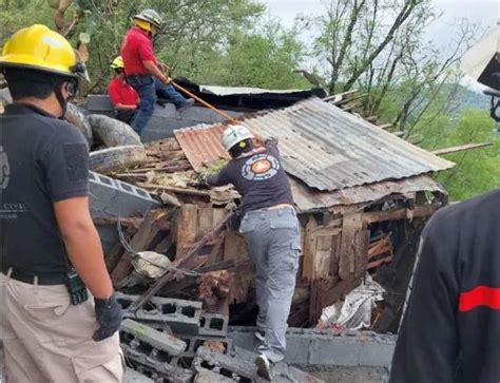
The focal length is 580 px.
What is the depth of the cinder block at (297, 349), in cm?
658.6
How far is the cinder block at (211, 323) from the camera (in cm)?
610.5
